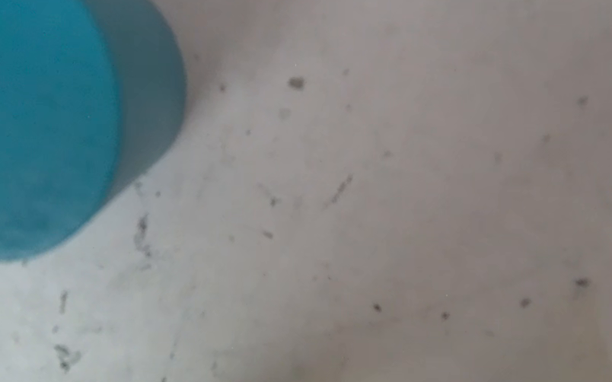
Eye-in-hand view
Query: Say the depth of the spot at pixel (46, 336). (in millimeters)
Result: approximately 85 mm
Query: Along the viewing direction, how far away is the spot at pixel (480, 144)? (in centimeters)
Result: approximately 8.0 cm
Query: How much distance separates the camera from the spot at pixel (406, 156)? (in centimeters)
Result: approximately 8.0 cm
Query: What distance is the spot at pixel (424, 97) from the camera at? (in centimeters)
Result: approximately 7.8 cm
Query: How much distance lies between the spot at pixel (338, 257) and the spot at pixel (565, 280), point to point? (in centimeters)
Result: approximately 3.7 cm
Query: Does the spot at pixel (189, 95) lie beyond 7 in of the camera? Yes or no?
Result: no
